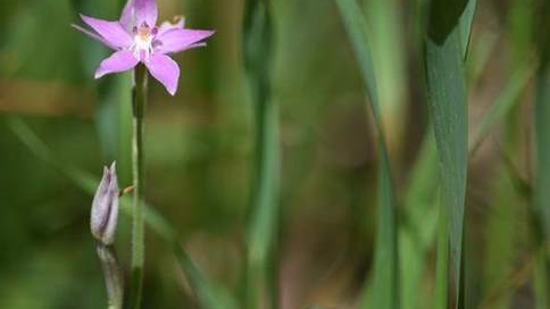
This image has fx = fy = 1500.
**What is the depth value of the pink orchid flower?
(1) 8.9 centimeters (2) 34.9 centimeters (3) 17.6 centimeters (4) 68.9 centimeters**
(2) 34.9 centimeters

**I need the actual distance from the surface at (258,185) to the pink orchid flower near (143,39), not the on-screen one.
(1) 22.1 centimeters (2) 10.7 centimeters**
(2) 10.7 centimeters

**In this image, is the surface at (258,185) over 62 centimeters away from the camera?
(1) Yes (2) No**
(2) No

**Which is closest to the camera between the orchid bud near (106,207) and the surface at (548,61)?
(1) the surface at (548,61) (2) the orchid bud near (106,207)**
(2) the orchid bud near (106,207)

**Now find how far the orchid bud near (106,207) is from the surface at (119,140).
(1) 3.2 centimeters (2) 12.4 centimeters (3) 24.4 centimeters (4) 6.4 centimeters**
(2) 12.4 centimeters

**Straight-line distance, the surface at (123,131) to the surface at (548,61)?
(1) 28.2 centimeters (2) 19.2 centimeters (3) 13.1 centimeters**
(3) 13.1 centimeters

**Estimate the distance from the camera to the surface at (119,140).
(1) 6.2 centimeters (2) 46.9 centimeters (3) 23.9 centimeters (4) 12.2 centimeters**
(2) 46.9 centimeters

